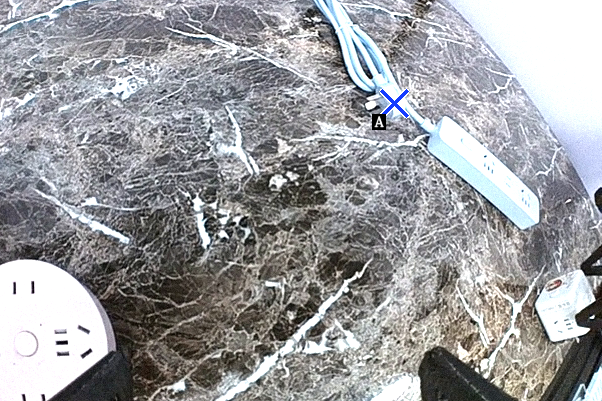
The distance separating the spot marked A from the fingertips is 29.7 cm.
